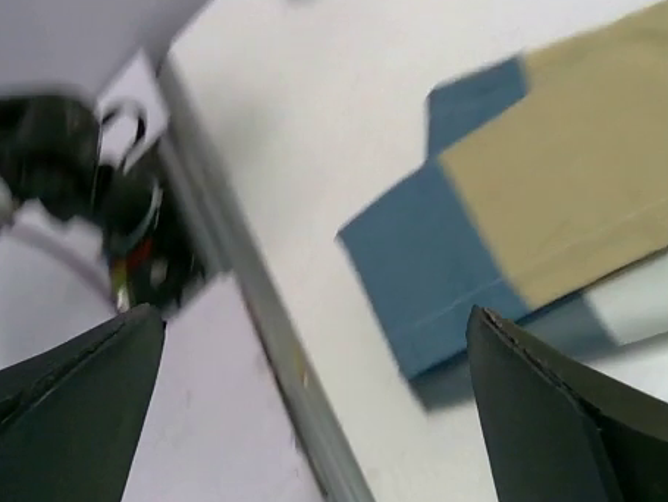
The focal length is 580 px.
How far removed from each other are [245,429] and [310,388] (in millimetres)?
49

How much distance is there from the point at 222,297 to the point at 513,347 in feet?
1.076

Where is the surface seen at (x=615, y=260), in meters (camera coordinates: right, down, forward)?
(0.119, 0.004, 0.242)

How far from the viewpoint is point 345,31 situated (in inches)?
19.03

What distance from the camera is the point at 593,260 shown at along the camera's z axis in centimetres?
24.6

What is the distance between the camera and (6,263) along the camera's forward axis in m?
0.697

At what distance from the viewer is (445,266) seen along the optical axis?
278 mm

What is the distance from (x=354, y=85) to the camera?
1.452 feet

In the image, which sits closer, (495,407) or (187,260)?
(495,407)

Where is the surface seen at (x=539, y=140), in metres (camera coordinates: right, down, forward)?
(0.104, -0.056, 0.289)

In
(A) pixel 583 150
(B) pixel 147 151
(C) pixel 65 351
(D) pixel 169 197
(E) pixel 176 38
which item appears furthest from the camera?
(E) pixel 176 38

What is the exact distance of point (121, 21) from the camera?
27.55 inches

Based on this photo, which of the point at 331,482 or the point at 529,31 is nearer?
the point at 331,482

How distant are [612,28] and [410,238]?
170mm

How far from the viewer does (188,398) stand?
0.394m

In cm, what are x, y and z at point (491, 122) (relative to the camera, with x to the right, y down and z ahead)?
(8.5, -7.0, 31.1)

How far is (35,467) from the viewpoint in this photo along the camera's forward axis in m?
0.089

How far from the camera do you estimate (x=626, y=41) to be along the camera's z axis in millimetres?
304

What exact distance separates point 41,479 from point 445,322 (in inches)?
7.93

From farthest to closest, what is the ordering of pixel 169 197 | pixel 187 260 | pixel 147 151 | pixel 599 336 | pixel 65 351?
1. pixel 147 151
2. pixel 169 197
3. pixel 187 260
4. pixel 599 336
5. pixel 65 351

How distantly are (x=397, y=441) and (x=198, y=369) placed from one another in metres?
0.168

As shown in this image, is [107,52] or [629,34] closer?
[629,34]

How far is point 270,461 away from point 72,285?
0.343 m
